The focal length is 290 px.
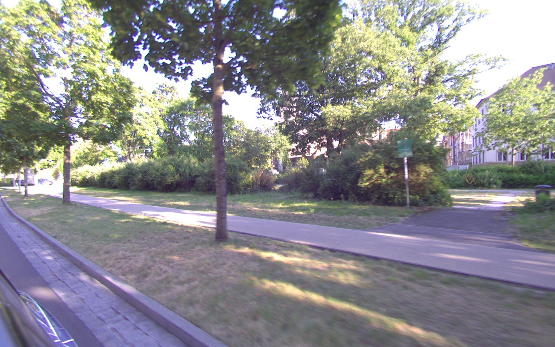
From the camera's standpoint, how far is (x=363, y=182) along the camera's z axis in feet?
31.1

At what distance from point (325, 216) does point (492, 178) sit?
19730 mm

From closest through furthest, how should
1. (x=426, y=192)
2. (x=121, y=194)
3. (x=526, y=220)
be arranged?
(x=526, y=220) → (x=426, y=192) → (x=121, y=194)

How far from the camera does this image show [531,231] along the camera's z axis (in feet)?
18.1

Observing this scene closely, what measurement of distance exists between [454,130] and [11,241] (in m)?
39.5

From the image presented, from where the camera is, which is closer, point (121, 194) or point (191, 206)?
point (191, 206)

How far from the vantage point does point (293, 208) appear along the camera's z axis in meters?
9.91

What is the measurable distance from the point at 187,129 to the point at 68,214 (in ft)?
185

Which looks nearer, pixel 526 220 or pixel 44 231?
pixel 526 220

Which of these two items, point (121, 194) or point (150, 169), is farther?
point (121, 194)

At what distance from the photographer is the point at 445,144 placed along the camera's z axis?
885cm

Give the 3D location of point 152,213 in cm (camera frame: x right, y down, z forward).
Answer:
(-457, 151, 1088)

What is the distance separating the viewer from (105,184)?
86.2 feet

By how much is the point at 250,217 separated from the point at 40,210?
11.0 m

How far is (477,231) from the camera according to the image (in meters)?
5.83

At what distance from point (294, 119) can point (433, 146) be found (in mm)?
34782

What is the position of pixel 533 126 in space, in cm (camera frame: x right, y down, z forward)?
(2190, -374, 2427)

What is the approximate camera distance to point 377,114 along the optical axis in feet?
93.1

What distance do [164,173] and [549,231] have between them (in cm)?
1738

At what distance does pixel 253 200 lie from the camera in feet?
43.0

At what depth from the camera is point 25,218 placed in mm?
10950

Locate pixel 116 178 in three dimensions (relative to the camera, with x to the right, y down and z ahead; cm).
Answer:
(-1285, 51, 2362)

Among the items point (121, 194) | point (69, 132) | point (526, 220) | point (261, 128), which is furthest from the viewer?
point (261, 128)
